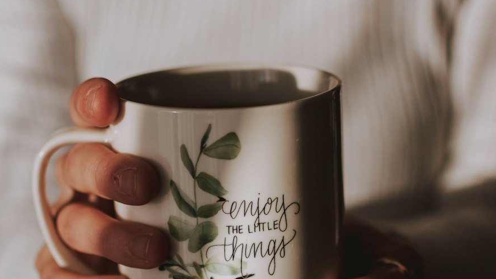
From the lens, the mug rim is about 391 mm away.
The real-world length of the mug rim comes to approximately 84 mm.
